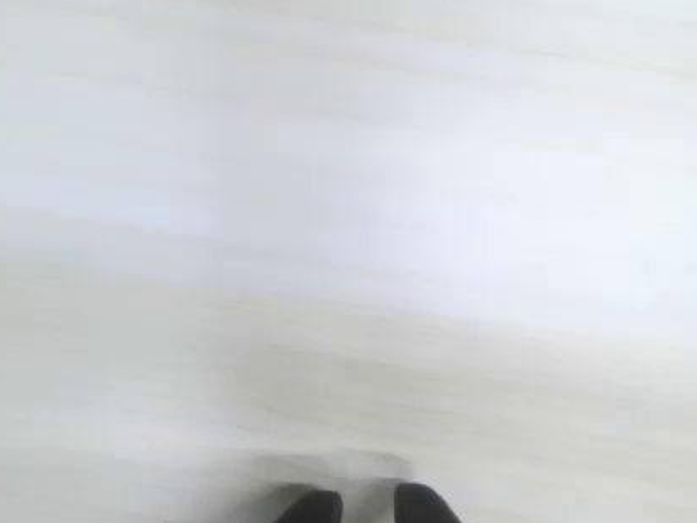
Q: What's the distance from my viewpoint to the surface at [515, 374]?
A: About 12.3 centimetres.
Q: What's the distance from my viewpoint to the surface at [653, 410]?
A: About 12.6 centimetres.
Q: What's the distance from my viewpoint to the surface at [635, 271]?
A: About 12.8 centimetres.
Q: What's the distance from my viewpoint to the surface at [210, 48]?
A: About 12.1 centimetres.
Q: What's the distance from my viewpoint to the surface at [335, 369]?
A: About 11.9 centimetres.
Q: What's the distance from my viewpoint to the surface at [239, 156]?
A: About 12.0 centimetres.
